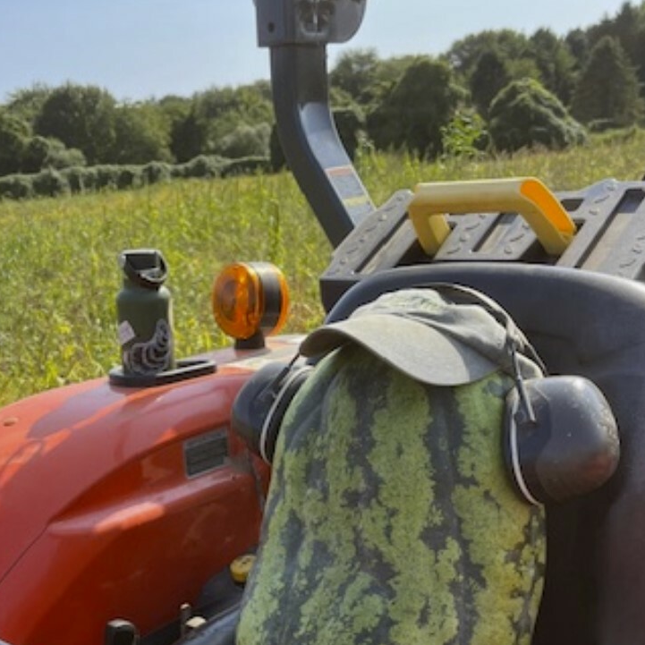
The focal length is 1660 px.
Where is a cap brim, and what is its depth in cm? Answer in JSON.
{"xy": [405, 349], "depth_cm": 151.2}
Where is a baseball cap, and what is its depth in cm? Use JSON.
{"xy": [431, 335], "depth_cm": 154.6}
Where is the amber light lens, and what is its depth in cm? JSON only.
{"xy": [251, 299], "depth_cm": 216.5}
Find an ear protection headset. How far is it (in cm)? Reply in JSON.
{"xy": [533, 416], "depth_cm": 150.3}
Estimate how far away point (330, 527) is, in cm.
156.1
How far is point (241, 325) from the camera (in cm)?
218.9
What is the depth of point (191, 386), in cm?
198.2
